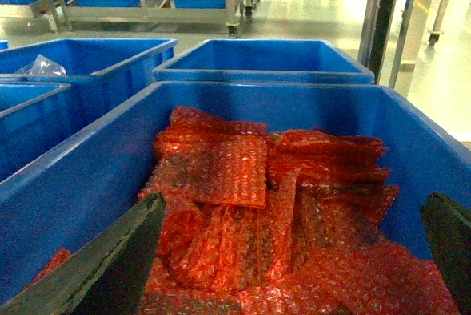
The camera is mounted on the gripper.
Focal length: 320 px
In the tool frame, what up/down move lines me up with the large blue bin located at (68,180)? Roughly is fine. 10 cm down
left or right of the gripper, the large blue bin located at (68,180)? left
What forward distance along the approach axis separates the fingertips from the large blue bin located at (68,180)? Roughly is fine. 13 cm
